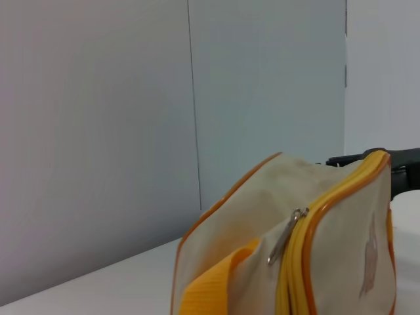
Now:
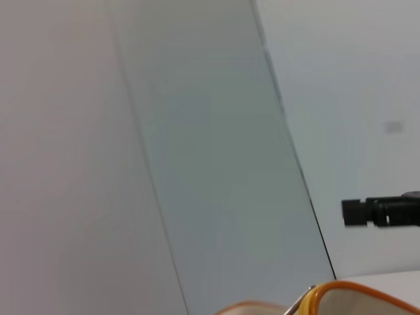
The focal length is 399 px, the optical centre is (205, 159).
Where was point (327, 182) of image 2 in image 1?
[369, 73]
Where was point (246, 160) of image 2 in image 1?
[292, 24]
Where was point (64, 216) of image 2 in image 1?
[92, 21]
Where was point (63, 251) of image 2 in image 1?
[87, 56]
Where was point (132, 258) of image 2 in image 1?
[154, 87]
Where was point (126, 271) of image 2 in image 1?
[146, 97]
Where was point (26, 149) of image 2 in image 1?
out of view
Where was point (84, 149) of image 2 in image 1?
out of view
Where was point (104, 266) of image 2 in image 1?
[125, 86]
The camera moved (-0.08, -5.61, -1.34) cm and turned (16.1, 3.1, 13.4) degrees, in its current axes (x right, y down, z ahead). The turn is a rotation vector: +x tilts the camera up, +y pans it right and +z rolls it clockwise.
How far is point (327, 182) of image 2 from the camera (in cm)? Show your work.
In image 1: (369, 73)
Lens distortion: small
Without the rotation = (369, 73) rotated by (-16.1, -3.1, -13.4) degrees = (329, 155)
Disparity in y = 155 − 182 = -27 px
Pixels from centre = 155 − 159 = -4 px
Depth = (focal length × move down − pixels from centre × move ahead) ÷ disparity = (399 × (-5.61) − (-4) × (-1.34)) ÷ (-27) = (-2238.39 − 5.36) ÷ (-27) = -2243.75 ÷ (-27) = 83.1 cm
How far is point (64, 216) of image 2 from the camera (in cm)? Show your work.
In image 1: (92, 21)
Lens distortion: small
Without the rotation = (92, 21) rotated by (-16.1, -3.1, -13.4) degrees = (59, 167)
Disparity in y = 167 − 216 = -49 px
Pixels from centre = 167 − 159 = 8 px
Depth = (focal length × move down − pixels from centre × move ahead) ÷ disparity = (399 × (-5.61) − 8 × (-1.34)) ÷ (-49) = (-2238.39 − (-10.72)) ÷ (-49) = -2227.67 ÷ (-49) = 45.5 cm
